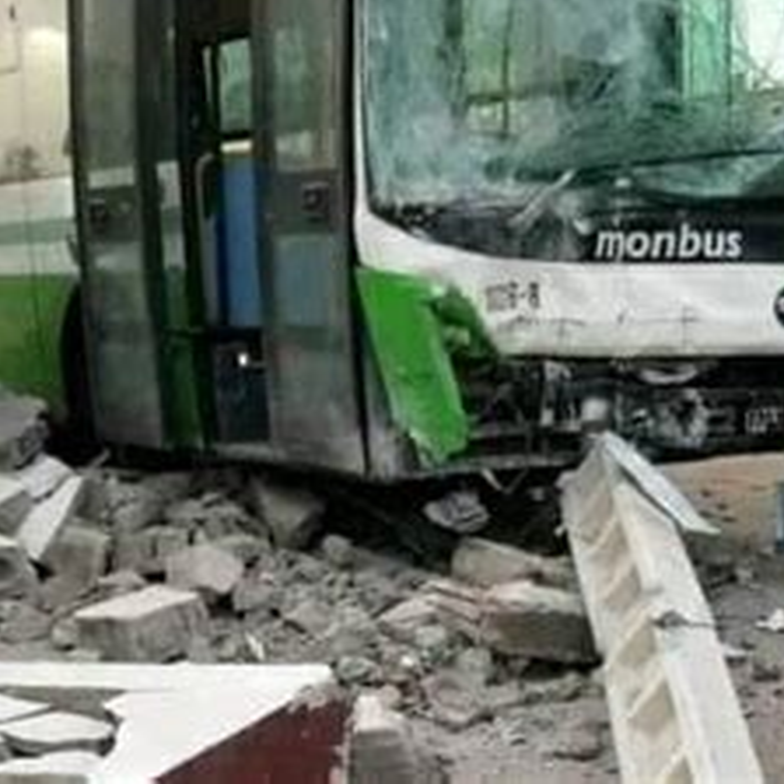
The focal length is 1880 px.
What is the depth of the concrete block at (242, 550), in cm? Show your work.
Opposite edges: (220, 535), (257, 565)
True size: about 17.1 cm
Apparent size = sqrt((257 - 220)^2 + (565 - 535)^2) = 48 px
Depth = focal length * true size / apparent size = 1880 * 17.1 / 48 = 669.8 cm
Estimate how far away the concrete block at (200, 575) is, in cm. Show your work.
Opposite edges: (171, 556), (240, 583)
True size: about 25.7 cm
Apparent size = sqrt((240 - 171)^2 + (583 - 556)^2) = 74 px
Depth = focal length * true size / apparent size = 1880 * 25.7 / 74 = 652.9 cm
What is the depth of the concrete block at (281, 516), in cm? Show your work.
Opposite edges: (251, 507), (324, 507)
True size: about 27.8 cm
Apparent size = 324 - 251 = 73 px
Depth = focal length * true size / apparent size = 1880 * 27.8 / 73 = 715.9 cm
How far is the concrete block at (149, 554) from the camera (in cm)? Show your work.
Opposite edges: (114, 544), (184, 544)
True size: about 25.9 cm
Apparent size = 184 - 114 = 70 px
Depth = focal length * true size / apparent size = 1880 * 25.9 / 70 = 695.6 cm
